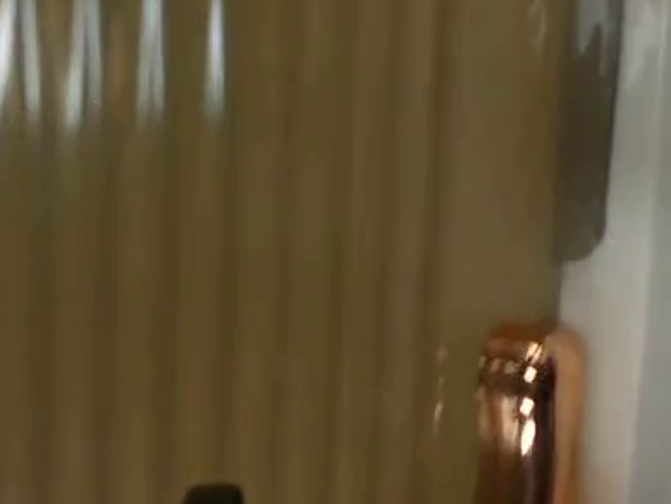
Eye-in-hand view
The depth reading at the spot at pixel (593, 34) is 0.179 m.
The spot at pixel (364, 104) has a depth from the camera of 0.181 m.
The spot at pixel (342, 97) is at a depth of 0.181 m.
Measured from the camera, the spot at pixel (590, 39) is 0.179 m away.
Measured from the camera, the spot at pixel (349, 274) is 0.183 m away.
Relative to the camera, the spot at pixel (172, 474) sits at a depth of 0.189 m.
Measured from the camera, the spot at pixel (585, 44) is 0.179 m away.
